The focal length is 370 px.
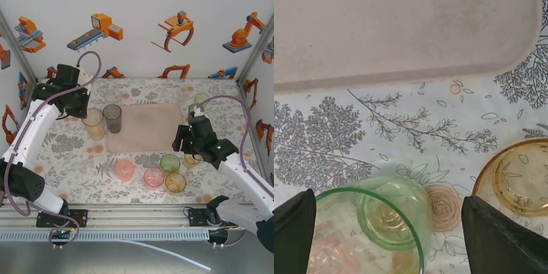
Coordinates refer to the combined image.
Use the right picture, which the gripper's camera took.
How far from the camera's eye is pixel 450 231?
287 millimetres

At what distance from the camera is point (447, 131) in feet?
0.915

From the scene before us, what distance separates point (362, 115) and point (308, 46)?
0.071 m

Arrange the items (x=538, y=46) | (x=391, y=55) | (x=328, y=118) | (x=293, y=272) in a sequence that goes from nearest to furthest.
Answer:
(x=293, y=272), (x=538, y=46), (x=391, y=55), (x=328, y=118)

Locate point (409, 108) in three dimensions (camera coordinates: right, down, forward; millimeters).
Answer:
(-1, -22, 284)

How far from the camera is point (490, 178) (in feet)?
0.855

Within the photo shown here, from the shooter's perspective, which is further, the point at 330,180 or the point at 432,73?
the point at 330,180

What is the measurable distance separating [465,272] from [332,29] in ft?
0.718

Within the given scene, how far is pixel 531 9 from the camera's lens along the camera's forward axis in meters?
0.253

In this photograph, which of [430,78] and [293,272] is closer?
[293,272]

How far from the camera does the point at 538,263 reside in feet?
0.261

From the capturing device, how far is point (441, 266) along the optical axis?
29.2 centimetres

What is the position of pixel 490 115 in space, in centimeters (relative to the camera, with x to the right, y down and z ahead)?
(5.8, -1.5, 27.1)

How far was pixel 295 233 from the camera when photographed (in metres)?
0.118

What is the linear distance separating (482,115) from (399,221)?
108 millimetres

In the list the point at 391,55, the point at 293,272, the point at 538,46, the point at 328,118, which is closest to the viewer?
the point at 293,272

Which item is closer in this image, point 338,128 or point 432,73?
point 432,73

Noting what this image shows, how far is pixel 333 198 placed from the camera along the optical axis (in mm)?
227

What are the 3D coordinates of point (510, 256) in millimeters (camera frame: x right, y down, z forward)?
(24, 30, 90)

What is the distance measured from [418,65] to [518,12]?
7.7 centimetres

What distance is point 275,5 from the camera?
0.298m

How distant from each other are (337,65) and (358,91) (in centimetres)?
2.6

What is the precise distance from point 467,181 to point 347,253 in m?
0.114
